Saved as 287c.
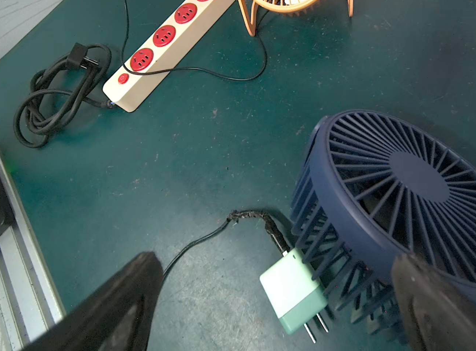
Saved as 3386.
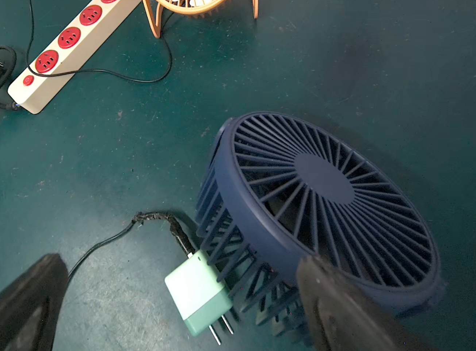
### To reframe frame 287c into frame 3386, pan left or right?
right

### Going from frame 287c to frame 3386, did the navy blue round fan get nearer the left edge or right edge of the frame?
left edge

